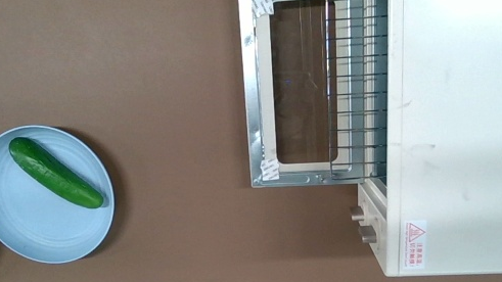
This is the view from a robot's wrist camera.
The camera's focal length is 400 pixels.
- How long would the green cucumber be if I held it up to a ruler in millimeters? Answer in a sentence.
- A ruler laid along the green cucumber would read about 160 mm.
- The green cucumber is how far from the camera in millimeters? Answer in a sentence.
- The image puts the green cucumber at a depth of 588 mm.
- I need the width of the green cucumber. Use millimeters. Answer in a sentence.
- The physical width of the green cucumber comes out to 40 mm.
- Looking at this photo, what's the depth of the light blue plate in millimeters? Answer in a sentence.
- The camera sees the light blue plate at a depth of 647 mm.
